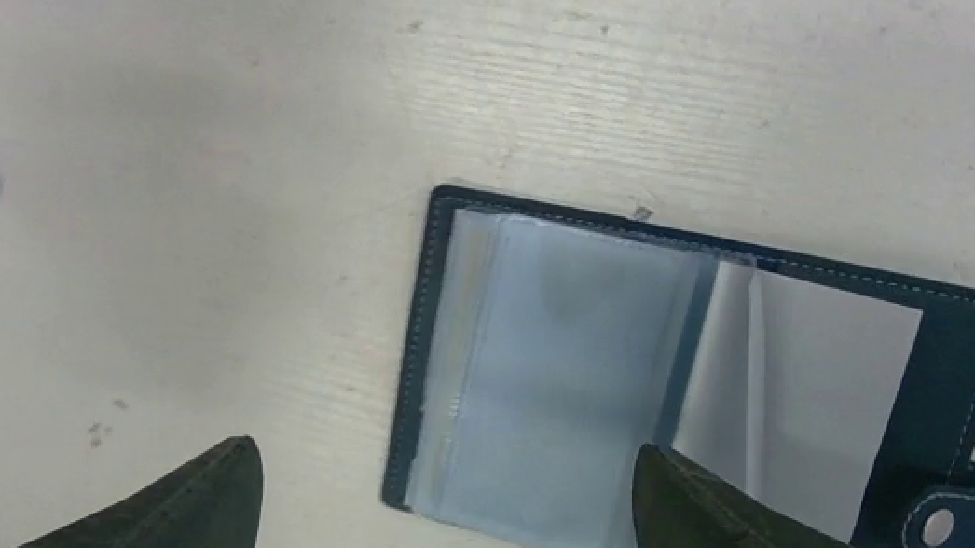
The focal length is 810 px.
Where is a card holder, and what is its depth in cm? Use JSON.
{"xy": [612, 332], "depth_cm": 22.5}
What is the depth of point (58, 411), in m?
0.288
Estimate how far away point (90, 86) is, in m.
0.262
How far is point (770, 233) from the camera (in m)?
0.226
